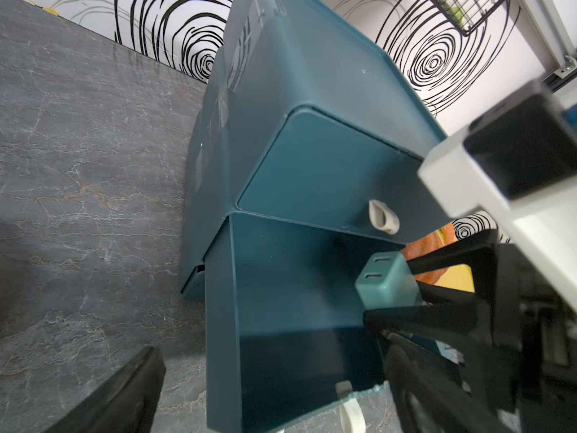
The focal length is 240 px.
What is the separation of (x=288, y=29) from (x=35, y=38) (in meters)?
0.401

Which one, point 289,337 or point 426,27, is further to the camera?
point 426,27

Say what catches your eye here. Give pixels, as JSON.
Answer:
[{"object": "pulled-out bottom drawer", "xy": [286, 299]}]

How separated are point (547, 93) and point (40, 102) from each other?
1.410 feet

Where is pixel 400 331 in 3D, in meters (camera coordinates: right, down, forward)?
(0.075, 0.073, 0.167)

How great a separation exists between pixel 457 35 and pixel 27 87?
2.478 ft

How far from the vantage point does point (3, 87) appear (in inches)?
9.97

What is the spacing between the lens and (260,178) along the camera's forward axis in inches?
4.96

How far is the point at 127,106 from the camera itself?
1.094ft

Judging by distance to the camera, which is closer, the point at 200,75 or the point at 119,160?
the point at 119,160

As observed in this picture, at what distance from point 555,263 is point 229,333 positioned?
14.7 cm

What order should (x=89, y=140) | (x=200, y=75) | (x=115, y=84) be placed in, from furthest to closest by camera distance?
(x=200, y=75) → (x=115, y=84) → (x=89, y=140)

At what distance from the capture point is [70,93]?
0.968ft

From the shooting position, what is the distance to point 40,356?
0.170 metres

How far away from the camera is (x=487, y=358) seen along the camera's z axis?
0.369 feet

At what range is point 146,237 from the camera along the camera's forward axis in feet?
0.841

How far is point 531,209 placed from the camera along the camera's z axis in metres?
0.100

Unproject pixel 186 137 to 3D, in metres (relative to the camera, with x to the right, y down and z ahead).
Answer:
(-0.158, -0.113, 0.365)
